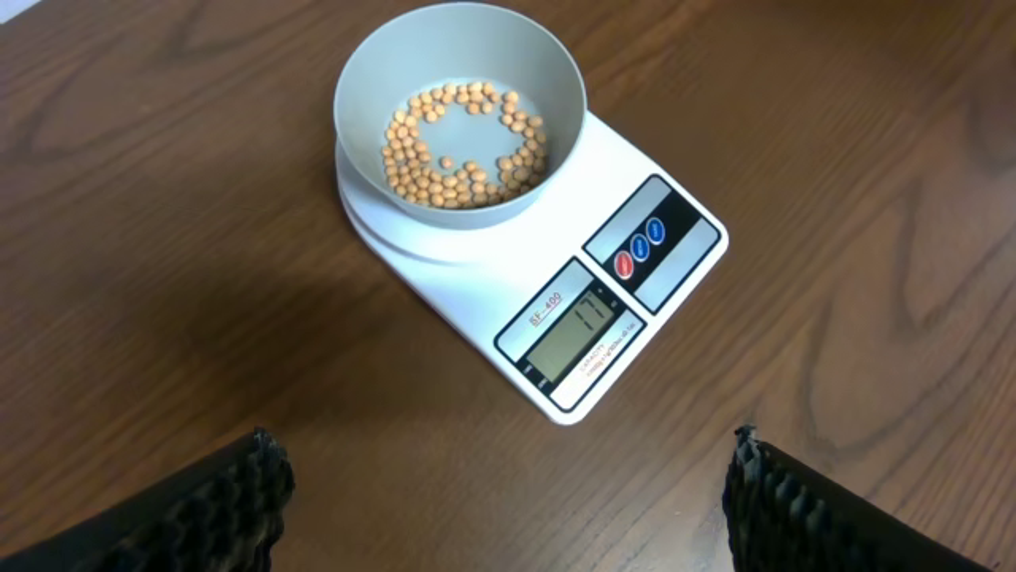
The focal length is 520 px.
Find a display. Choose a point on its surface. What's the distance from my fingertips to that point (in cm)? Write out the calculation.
Where the fingertips would meet: at (507, 469), depth: about 9.5 cm
Display: at (580, 324), depth: about 27.9 cm
Forward = object depth - fingertip depth = 27.9 - 9.5 = 18.4 cm
Right of the fingertips: about 3.8 cm
Down from the fingertips: about -1.3 cm
Straight-line distance = sqrt(forward^2 + right^2 + down^2) = sqrt(18.4^2 + 3.8^2 + (-1.3)^2) = 18.8 cm
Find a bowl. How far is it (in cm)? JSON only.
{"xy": [464, 42], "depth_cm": 27.8}
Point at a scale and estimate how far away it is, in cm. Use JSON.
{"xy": [559, 285], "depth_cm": 28.3}
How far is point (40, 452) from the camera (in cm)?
26.7
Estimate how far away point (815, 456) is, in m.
0.277
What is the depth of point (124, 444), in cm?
26.9
